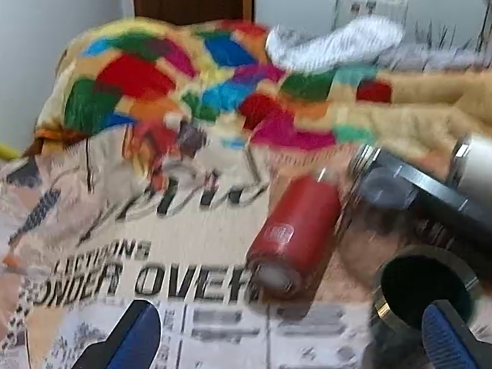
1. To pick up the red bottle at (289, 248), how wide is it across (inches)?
I'd estimate 2.2 inches.
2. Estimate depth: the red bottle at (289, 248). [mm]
I'd estimate 295 millimeters.
